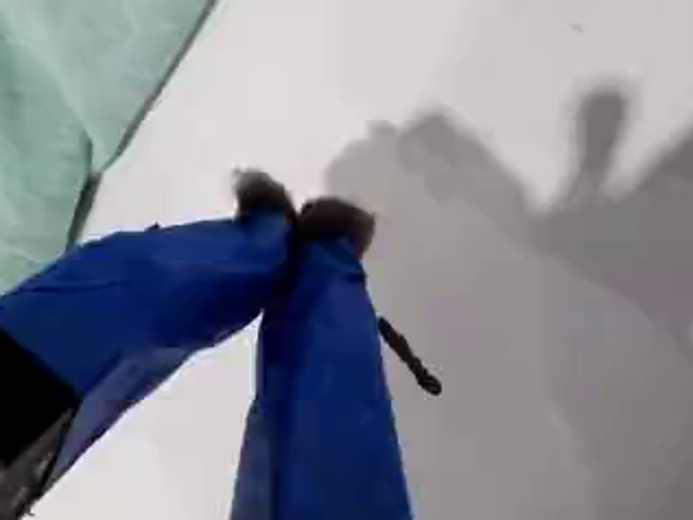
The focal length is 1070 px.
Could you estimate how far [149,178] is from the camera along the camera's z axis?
0.685 feet

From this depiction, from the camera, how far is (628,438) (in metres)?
0.155

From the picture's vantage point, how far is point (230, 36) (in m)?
0.190

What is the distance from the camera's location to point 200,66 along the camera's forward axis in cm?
19.7

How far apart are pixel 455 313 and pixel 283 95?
4.8 cm

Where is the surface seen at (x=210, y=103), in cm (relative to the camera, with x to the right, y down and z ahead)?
(-2.5, -2.8, 19.6)

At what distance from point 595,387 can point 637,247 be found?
22 mm

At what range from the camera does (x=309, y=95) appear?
0.181 meters

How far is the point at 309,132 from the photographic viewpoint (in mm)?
182

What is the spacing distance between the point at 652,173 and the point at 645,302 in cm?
1.8

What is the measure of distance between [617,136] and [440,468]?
0.061 m

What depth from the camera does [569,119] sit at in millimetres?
153

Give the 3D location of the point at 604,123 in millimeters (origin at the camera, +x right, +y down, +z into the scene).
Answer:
(35, -18, 150)

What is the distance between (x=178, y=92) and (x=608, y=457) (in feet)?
0.331

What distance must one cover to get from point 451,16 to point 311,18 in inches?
1.06

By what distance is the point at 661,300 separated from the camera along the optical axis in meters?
0.149

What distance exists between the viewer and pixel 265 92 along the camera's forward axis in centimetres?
18.7

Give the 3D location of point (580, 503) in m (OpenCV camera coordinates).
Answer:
(0.035, 0.037, 0.161)
